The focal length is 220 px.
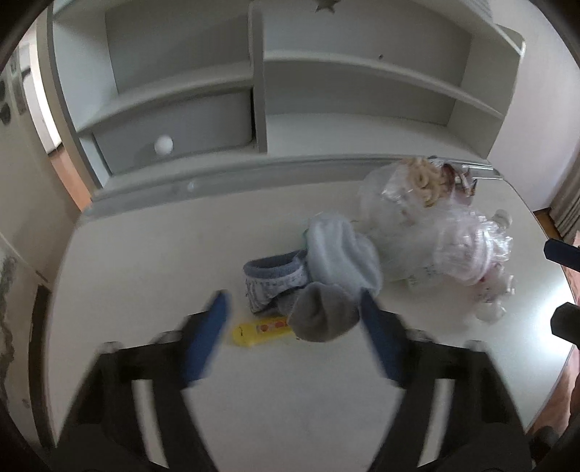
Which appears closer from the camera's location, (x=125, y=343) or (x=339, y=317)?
(x=339, y=317)

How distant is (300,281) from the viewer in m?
0.130

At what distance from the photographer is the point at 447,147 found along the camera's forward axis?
1.133ft

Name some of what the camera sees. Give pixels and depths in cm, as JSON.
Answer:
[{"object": "drawer", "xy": [174, 134], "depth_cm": 23.7}, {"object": "white desk", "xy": [290, 399], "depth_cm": 11.7}, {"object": "yellow wrapper", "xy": [261, 329], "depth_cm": 13.7}]

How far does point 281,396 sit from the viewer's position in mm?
118

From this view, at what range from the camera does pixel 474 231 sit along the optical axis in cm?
12.2

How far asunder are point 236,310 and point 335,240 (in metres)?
0.087

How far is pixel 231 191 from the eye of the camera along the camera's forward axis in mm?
233

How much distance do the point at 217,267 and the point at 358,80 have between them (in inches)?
15.75

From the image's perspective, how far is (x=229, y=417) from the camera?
10.6 cm

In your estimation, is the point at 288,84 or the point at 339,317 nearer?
the point at 339,317

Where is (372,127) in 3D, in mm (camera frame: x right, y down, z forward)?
(147, -196, 353)

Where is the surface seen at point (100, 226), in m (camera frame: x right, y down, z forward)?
(-0.234, -0.011, 0.198)

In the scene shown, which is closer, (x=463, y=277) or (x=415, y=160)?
(x=463, y=277)

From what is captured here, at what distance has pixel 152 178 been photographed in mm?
245

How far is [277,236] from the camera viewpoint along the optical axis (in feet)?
0.650

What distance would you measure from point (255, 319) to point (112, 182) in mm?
294

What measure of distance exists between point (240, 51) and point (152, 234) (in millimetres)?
307
